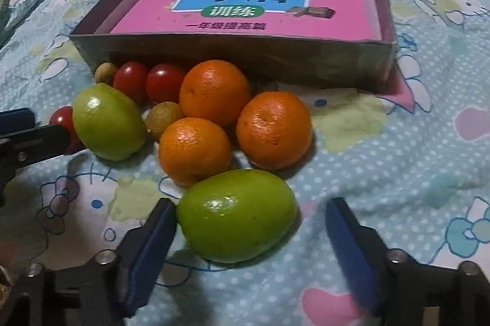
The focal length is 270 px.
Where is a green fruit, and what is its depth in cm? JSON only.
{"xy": [232, 215], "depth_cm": 10.6}
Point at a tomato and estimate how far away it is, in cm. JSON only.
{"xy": [129, 80], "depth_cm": 16.2}
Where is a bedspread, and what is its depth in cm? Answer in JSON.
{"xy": [477, 161], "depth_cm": 11.6}
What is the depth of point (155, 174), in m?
0.147
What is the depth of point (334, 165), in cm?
13.3
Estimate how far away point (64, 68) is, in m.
0.181
